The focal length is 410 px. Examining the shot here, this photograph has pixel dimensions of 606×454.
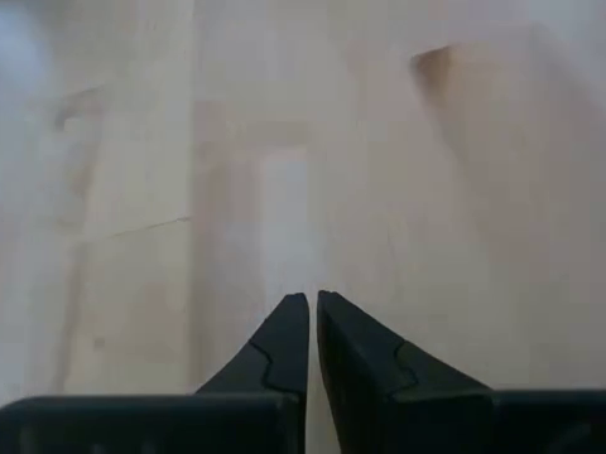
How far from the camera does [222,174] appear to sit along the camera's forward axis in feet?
0.519

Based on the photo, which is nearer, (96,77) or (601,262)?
(601,262)

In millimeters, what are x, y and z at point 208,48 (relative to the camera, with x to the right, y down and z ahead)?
(-48, -90, 203)

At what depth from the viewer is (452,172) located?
13.9cm

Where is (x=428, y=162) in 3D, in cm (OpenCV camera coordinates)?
(4.2, -2.2, 14.2)

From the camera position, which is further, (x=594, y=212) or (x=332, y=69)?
(x=332, y=69)

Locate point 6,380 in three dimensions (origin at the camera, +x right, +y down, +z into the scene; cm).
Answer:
(-10.2, 5.3, 13.2)

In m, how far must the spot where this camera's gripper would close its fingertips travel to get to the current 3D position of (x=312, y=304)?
0.016

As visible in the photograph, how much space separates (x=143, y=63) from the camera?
0.686 feet

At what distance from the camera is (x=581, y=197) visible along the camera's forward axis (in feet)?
0.413

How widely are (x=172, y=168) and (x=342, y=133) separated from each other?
0.231 feet

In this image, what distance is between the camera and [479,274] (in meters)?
0.120

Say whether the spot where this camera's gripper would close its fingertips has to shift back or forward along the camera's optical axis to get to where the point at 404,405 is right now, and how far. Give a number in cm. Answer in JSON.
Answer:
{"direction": "back", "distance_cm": 5.5}

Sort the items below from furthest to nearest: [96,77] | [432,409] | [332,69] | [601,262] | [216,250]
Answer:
1. [96,77]
2. [332,69]
3. [216,250]
4. [601,262]
5. [432,409]

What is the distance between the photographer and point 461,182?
136 mm

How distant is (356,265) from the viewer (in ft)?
0.421

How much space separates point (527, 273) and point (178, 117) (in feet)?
0.484

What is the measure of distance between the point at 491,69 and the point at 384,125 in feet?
0.149

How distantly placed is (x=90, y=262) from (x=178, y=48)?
12.3 cm

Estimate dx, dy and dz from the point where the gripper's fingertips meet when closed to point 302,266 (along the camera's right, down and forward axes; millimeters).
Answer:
(-2, -8, 22)

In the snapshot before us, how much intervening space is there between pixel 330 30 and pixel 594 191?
12.5cm

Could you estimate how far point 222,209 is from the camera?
0.490 ft

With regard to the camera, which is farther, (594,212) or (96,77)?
(96,77)

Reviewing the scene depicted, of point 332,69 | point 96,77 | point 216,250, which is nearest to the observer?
point 216,250

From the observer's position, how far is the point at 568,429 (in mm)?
38

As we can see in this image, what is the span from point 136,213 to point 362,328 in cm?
11.1

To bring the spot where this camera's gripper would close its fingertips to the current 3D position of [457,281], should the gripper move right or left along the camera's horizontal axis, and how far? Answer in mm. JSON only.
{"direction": "right", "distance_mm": 43}
